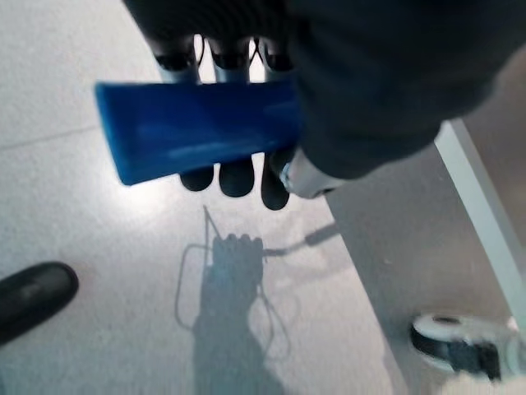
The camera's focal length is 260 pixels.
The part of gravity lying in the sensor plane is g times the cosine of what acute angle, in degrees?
70
